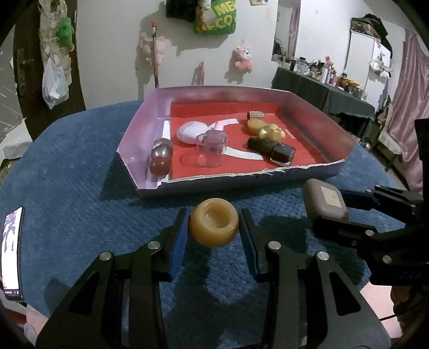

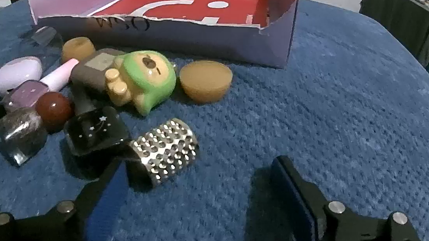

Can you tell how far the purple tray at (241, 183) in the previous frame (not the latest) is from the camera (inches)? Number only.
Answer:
7.0
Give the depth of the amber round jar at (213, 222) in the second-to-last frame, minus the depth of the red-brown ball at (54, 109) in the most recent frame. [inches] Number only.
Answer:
-0.9
